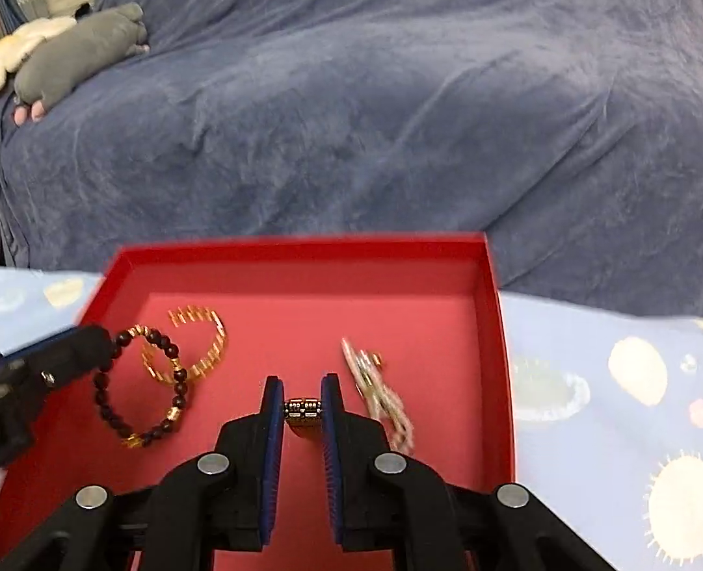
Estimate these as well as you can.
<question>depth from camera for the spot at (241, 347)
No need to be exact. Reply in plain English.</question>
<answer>The spot at (241, 347) lies at roughly 238 millimeters from the camera.</answer>
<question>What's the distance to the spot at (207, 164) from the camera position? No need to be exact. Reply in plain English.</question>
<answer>Looking through the camera, the spot at (207, 164) is about 668 millimeters away.</answer>
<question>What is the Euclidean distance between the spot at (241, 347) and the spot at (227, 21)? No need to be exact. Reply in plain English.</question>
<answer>The Euclidean distance from the spot at (241, 347) to the spot at (227, 21) measures 976 millimeters.</answer>
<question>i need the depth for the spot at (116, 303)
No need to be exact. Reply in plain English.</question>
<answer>The estimated depth of the spot at (116, 303) from the camera is 240 millimeters.</answer>
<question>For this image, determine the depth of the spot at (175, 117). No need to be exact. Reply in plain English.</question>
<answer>From the lens, the spot at (175, 117) is about 631 millimeters away.</answer>
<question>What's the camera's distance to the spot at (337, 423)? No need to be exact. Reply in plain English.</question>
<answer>Relative to the camera, the spot at (337, 423) sits at a depth of 94 millimeters.</answer>
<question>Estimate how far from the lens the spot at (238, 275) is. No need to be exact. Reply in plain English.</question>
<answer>The z-distance from the camera to the spot at (238, 275) is 250 millimeters.</answer>
